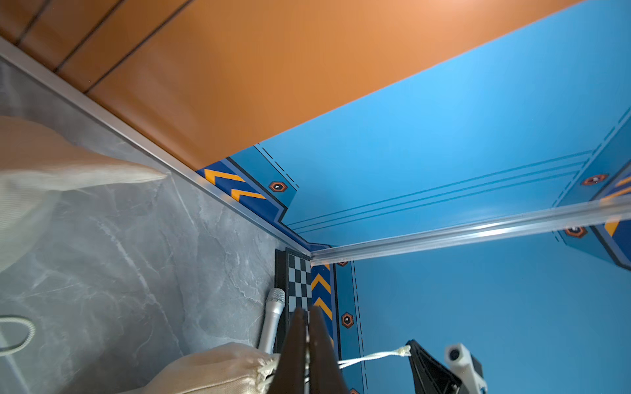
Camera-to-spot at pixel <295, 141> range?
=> approx. 422 mm
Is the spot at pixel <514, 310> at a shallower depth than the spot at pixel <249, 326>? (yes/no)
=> no
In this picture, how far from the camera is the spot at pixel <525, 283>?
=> approx. 613 mm
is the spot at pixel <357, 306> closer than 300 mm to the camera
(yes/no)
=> no
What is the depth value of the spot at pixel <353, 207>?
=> approx. 628 mm
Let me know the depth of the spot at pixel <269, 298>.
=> approx. 549 mm
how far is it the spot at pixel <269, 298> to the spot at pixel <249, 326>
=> approx. 71 mm
